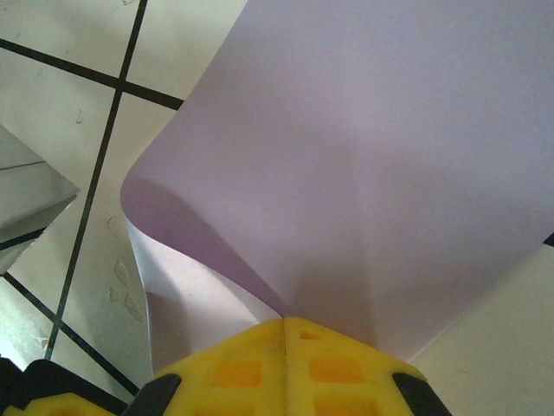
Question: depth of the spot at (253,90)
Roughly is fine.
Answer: 101 mm

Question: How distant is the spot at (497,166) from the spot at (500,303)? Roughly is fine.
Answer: 30 mm

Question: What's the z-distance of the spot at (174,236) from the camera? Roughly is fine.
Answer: 113 mm

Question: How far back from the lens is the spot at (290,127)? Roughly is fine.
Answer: 95 mm

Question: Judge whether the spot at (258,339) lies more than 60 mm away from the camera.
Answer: yes

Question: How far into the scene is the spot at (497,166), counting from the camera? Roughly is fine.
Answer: 74 mm

